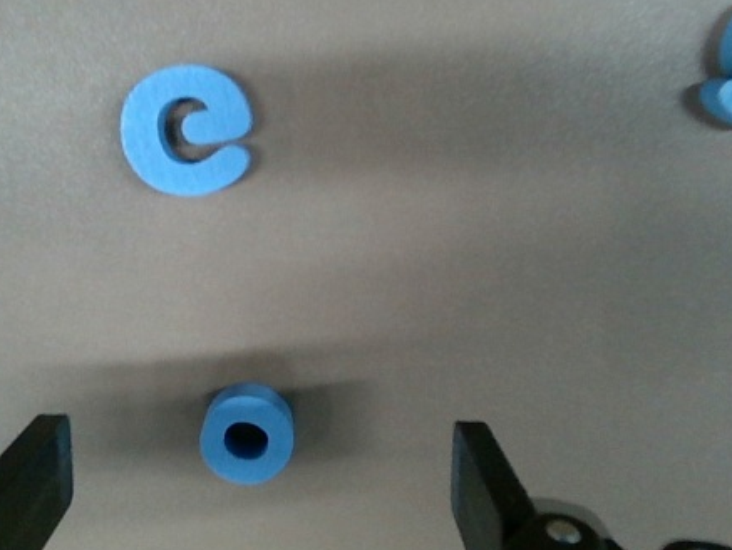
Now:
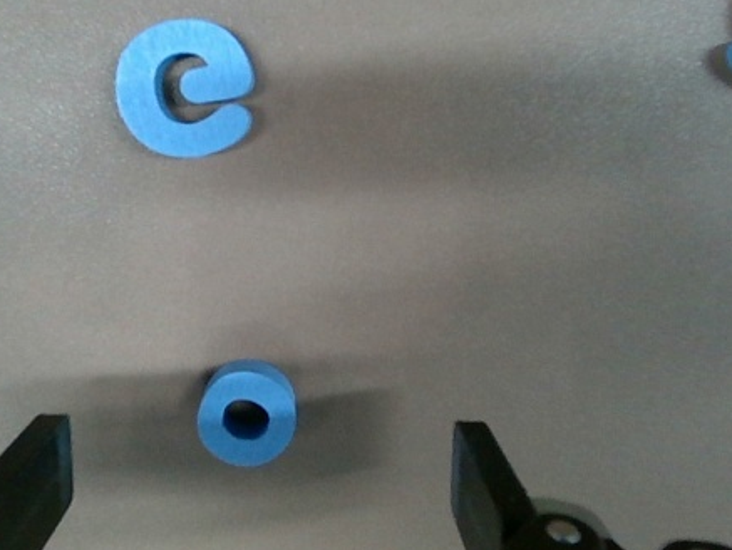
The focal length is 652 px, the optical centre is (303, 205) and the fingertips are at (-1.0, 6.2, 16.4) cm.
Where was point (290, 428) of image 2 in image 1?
[288, 446]
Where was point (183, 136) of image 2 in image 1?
[185, 175]
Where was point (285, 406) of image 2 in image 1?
[283, 428]
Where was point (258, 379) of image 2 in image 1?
[258, 403]
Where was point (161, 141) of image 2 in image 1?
[164, 180]
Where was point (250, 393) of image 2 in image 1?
[250, 416]
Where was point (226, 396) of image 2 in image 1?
[227, 419]
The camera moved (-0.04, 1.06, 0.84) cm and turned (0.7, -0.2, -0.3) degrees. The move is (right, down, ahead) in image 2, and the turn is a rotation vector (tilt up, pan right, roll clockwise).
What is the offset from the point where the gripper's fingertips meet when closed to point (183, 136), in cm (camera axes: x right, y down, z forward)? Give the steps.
In image 1: (185, 175)
Lens distortion: small
Without the rotation = (185, 175) rotated by (-0.7, 0.2, 0.3) degrees = (188, 182)
Shift in y = 182 - 136 = 46 px
Pixels from centre = 182 - 205 = -23 px
Depth = (focal length · move down - pixels from centre · move ahead) / shift = (652 · 1.06 - (-23) · 0.84) / 46 = (691.12 - (-19.32)) / 46 = 710.44 / 46 = 15.4 cm
Right of the camera = (x - centre x) · depth / focal length = (183 - 303) · 15.4 / 652 = -2.8 cm
Down from the camera = (y - centre y) · depth / focal length = (136 - 205) · 15.4 / 652 = -1.6 cm
Offset = (right, down, depth) - fingertips = (-2.8, -1.6, 15.4) - (-1.0, 6.2, 16.4) = (-1.8, -7.8, -1.0) cm
Between the fingers? no
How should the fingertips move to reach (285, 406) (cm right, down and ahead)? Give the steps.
In image 1: (283, 428)
Lens distortion: small
Without the rotation = (283, 428) rotated by (-0.7, 0.2, 0.3) degrees = (284, 437)
Shift in y = 437 - 406 = 31 px
Pixels from centre = 437 - 205 = 232 px
Depth = (focal length · move down - pixels from centre · move ahead) / shift = (652 · 1.06 - 232 · 0.84) / 31 = (691.12 - 194.88) / 31 = 496.24 / 31 = 16.0 cm
Right of the camera = (x - centre x) · depth / focal length = (285 - 303) · 16.0 / 652 = -0.4 cm
Down from the camera = (y - centre y) · depth / focal length = (406 - 205) · 16.0 / 652 = 4.9 cm
Offset = (right, down, depth) - fingertips = (-0.4, 4.9, 16.0) - (-1.0, 6.2, 16.4) = (0.6, -1.3, -0.4) cm
Between the fingers? maybe
